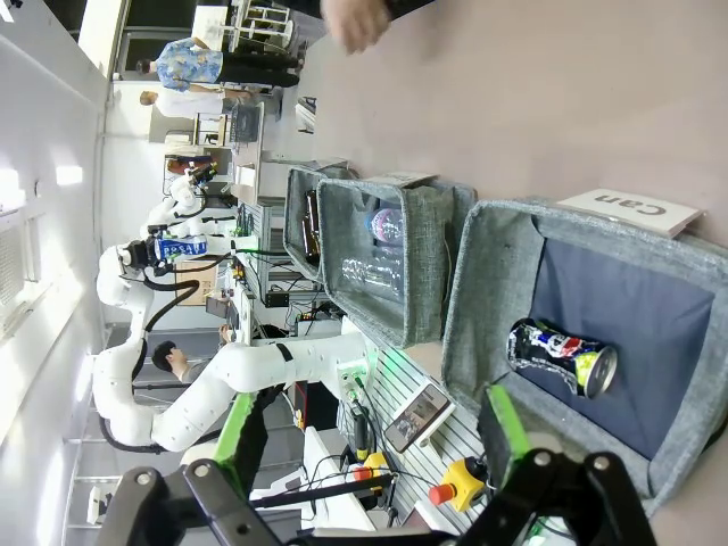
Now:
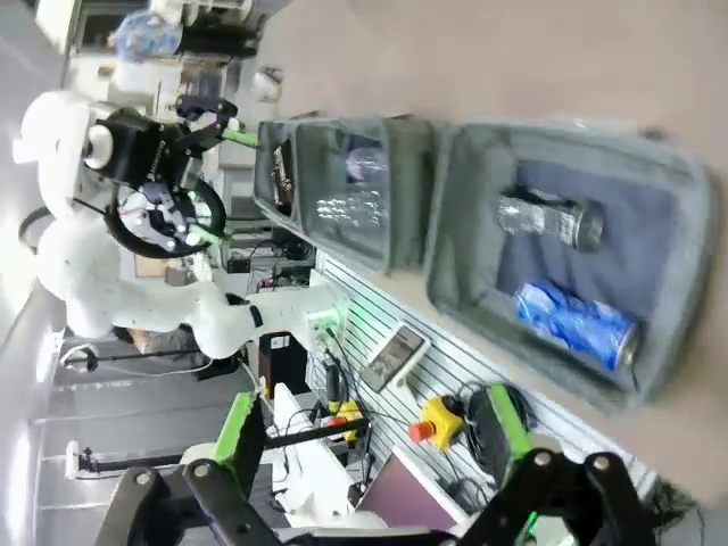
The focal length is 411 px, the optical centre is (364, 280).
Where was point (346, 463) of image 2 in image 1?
[368, 508]
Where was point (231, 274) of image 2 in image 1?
[269, 308]
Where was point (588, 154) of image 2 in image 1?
[618, 239]
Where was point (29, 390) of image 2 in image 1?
[66, 409]
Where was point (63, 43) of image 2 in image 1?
[106, 68]
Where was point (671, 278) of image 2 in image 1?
[697, 384]
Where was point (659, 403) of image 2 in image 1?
[671, 508]
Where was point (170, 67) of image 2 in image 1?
[212, 93]
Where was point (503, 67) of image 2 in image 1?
[530, 130]
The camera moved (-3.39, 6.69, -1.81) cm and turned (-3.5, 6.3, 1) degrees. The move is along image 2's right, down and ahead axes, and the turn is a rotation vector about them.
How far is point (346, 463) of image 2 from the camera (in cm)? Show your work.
In image 1: (368, 508)
Lens distortion: too large to triangulate
Estimated depth ~ 105.4 cm
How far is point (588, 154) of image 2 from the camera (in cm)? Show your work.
In image 1: (618, 239)
Lens distortion: too large to triangulate
Estimated depth ~ 36.2 cm
